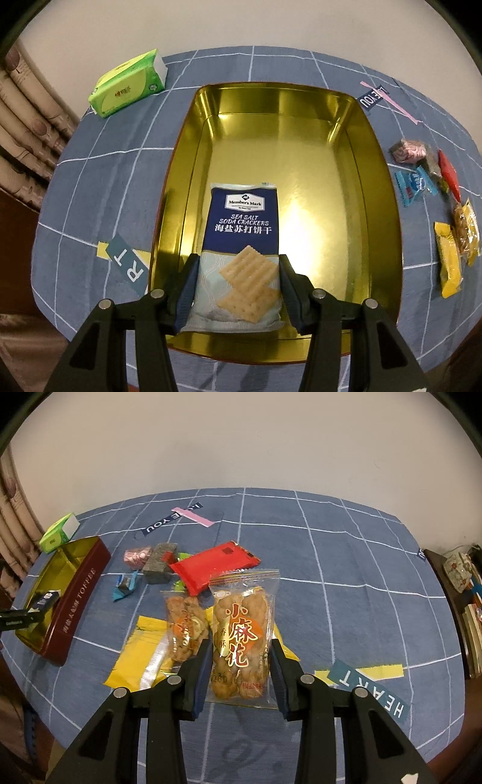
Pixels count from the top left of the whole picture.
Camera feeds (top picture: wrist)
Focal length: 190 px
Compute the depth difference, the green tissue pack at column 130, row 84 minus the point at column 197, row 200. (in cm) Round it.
Subtracting the depth of the point at column 197, row 200 from that of the green tissue pack at column 130, row 84 gives 4cm.
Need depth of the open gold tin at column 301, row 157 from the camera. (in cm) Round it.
Seen from the camera, the open gold tin at column 301, row 157 lies at a depth of 18cm.
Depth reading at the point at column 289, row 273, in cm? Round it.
The camera is separated from the point at column 289, row 273 by 10cm.
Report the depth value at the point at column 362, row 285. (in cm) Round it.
The z-distance from the camera to the point at column 362, row 285 is 13cm.
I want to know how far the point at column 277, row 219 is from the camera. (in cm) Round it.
Measured from the camera, the point at column 277, row 219 is 13cm away.
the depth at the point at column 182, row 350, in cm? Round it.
From where the picture was taken, the point at column 182, row 350 is about 9cm away.
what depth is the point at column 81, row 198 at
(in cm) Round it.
The distance between the camera and the point at column 81, row 198 comes out to 19cm.
